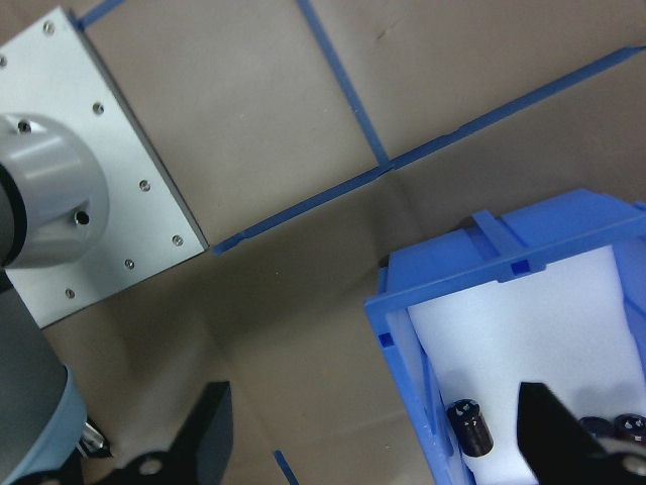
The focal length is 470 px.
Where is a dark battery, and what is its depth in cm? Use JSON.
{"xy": [469, 424], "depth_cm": 42.0}
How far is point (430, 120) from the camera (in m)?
0.405
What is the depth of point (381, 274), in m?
0.422
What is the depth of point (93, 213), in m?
0.428
